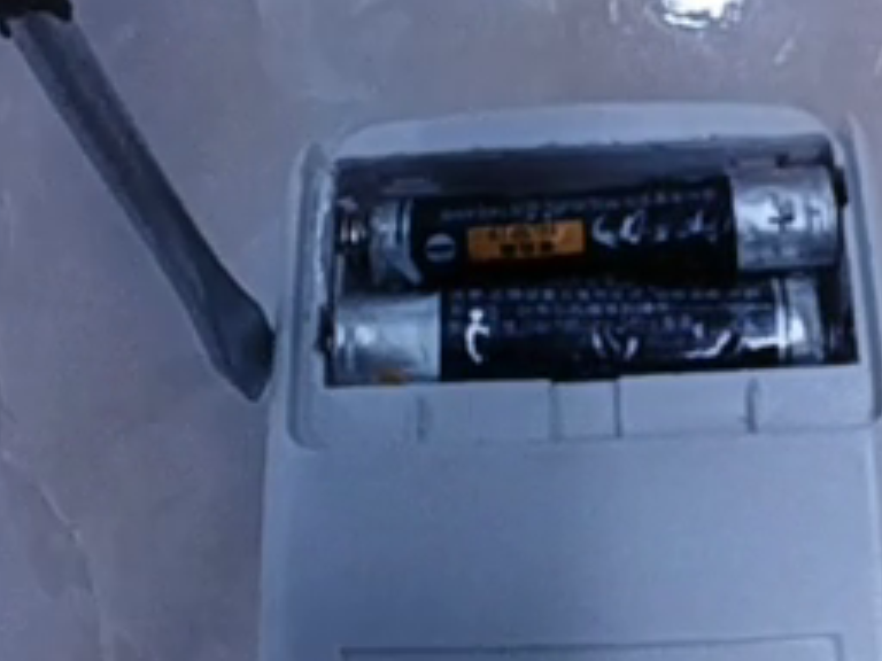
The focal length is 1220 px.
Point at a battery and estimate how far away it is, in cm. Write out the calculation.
Location: (484, 332)
Edge pixels: (328, 339), (824, 324)
Size in pixels = √((824 - 328)² + (339 - 324)²) = 496 px
Real size ≈ 4.2 cm
Distance = focal length × real size / size in pixels = 1220 × 4.2 / 496 = 10.3 cm
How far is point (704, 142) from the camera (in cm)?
10.8
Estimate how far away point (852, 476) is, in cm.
9.4
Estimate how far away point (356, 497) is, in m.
0.096
